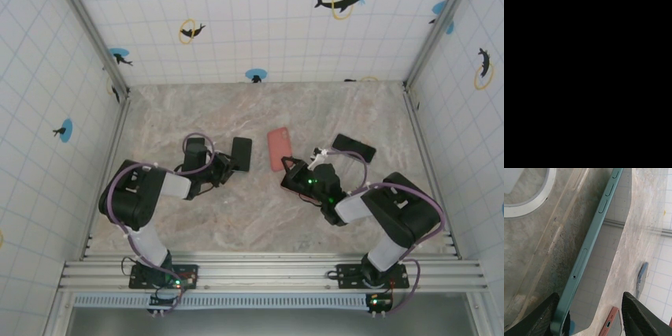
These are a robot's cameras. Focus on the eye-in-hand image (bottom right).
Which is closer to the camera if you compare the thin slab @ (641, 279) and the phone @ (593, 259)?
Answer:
It looks like the phone is nearer.
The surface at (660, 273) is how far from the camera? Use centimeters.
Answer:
It's 72.4 cm away.
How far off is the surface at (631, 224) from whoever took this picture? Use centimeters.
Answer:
It's 22.3 cm away.
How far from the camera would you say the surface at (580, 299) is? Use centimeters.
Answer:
It's 13.5 cm away.
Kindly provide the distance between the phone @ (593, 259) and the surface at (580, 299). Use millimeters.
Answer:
About 42 mm apart.
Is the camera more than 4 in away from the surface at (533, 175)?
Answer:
No.
